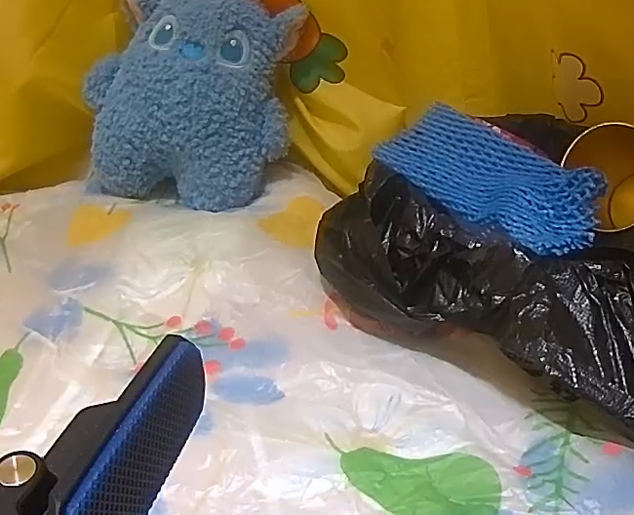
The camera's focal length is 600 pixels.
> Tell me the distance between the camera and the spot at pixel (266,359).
I'd say 0.380 metres.
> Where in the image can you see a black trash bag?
(551,282)
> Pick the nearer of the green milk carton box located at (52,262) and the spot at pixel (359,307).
I'd need a view that shows the green milk carton box, and this one doesn't.
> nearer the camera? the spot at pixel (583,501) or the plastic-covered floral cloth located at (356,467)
The spot at pixel (583,501), I think.
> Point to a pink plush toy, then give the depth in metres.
I'd need a view that shows the pink plush toy, and this one doesn't.
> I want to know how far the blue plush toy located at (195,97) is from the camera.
Approximately 0.502 metres.
